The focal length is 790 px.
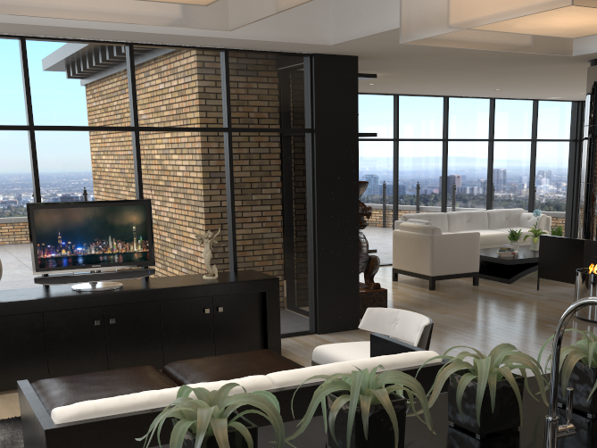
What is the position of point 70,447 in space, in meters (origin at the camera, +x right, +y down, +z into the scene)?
(-0.92, 0.90, 3.15)

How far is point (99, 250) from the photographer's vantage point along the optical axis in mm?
6639

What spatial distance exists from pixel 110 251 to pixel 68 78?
148 cm

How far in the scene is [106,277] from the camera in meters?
6.68

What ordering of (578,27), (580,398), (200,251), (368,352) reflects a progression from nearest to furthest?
(578,27)
(580,398)
(368,352)
(200,251)

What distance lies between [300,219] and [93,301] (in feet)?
7.88

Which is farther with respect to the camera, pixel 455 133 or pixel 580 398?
pixel 455 133

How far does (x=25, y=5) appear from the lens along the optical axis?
1.53m

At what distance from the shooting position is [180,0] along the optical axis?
5.05 ft

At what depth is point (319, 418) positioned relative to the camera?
7.13 ft

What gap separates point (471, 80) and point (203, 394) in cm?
950

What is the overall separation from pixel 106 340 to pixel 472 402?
4943 mm

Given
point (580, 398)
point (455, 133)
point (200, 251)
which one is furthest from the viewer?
point (455, 133)

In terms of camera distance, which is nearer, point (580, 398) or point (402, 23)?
point (402, 23)

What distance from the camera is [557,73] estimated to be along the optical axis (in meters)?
9.73

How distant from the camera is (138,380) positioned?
4742 mm

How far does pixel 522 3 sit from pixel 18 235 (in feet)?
19.7

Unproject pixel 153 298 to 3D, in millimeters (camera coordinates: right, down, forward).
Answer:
(-1192, 615, 6544)

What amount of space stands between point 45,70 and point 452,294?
226 inches

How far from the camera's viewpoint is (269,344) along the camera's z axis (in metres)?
7.02

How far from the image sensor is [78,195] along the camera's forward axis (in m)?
7.02

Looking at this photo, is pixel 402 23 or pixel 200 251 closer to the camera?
pixel 402 23

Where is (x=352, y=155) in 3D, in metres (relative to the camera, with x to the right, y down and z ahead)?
(0.55, -0.67, 8.06)
